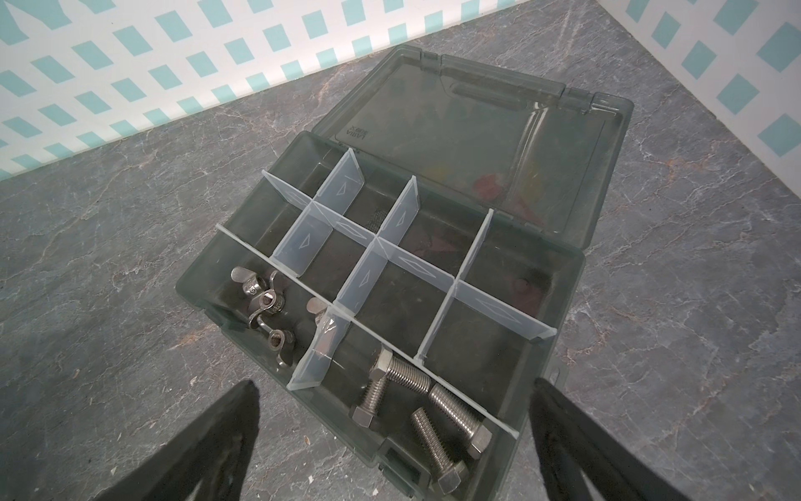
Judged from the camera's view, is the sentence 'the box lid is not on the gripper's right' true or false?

false

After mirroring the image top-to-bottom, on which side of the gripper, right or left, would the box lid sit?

right

